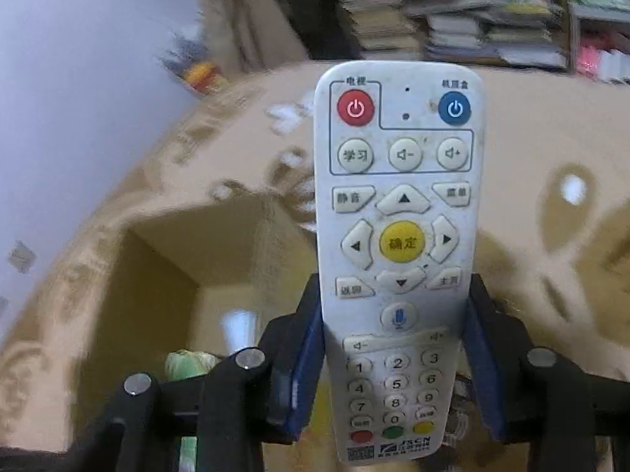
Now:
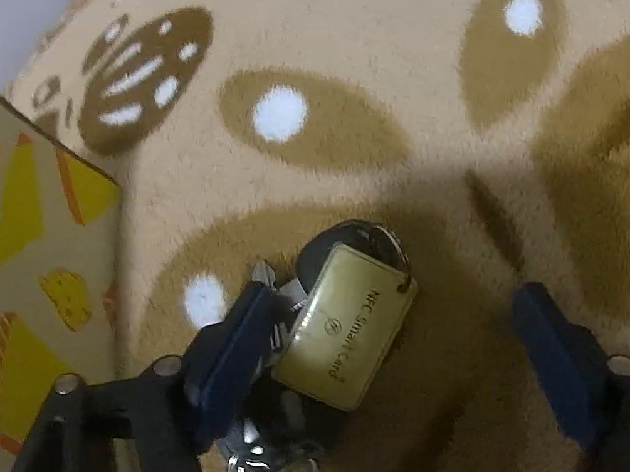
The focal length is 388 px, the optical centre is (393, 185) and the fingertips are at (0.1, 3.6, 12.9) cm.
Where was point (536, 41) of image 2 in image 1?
[578, 207]
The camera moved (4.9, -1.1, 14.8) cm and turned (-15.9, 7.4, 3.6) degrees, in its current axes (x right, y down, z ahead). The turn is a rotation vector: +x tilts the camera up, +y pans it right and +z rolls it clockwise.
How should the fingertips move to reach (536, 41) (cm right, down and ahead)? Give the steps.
Match in image 1: (578, 207)
Lens distortion: too large to triangulate
Estimated depth ≈ 15.1 cm
Right of the camera ≈ 6.1 cm
Down from the camera ≈ -6.3 cm
Offset = (right, down, depth) − fingertips = (6.1, -6.3, 15.1) − (0.1, 3.6, 12.9) = (6.0, -9.9, 2.2) cm
Between the fingers? no
